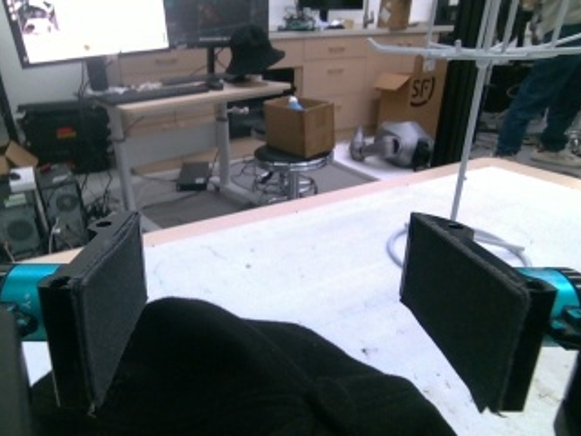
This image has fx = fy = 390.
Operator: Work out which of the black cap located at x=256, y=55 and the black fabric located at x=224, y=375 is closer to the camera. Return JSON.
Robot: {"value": "black fabric"}
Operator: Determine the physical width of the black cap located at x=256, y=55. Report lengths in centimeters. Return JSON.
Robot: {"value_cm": 22.6}
